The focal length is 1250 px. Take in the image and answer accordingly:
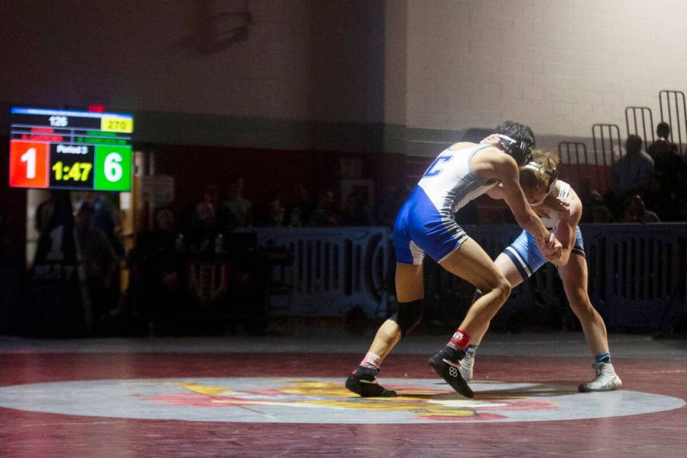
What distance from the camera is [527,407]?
272 inches

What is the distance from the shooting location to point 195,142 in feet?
70.0

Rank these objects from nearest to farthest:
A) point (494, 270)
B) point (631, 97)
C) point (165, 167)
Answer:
1. point (494, 270)
2. point (165, 167)
3. point (631, 97)

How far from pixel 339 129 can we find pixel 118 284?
6.94 meters

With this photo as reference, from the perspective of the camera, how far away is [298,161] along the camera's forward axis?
2222cm

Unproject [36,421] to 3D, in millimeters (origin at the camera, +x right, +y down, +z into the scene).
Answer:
(-1507, 944, 6137)

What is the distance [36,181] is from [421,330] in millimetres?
5219

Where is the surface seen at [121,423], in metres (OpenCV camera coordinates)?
(-1.07, 0.94, 6.01)

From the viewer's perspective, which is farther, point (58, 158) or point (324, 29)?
point (324, 29)

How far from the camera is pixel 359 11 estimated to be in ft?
72.3

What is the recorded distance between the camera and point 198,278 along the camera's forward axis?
50.9 feet

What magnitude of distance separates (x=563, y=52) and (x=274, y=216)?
8.07 m

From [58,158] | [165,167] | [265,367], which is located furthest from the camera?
[165,167]

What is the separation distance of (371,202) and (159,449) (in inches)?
666

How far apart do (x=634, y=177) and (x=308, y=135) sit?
5899 mm

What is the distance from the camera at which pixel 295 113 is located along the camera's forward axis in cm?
2225

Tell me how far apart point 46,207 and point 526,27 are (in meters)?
10.6

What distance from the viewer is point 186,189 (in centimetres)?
2133

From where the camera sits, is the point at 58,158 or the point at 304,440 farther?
the point at 58,158

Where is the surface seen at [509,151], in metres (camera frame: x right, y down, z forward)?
(1.00, -0.46, 7.52)

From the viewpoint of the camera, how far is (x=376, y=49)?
71.7 ft

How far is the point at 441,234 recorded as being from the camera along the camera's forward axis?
23.8 feet

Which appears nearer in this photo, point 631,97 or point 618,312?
point 618,312
